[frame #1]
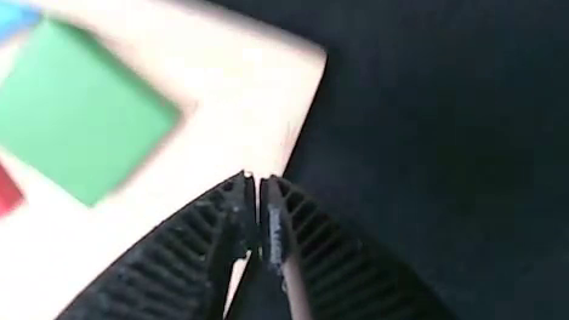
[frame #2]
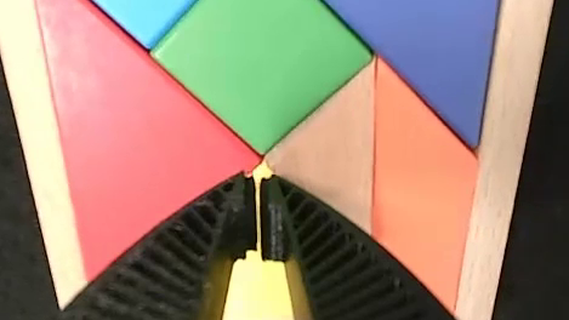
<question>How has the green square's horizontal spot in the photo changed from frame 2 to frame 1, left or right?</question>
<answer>left</answer>
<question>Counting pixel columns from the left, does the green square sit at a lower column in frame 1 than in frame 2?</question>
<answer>yes</answer>
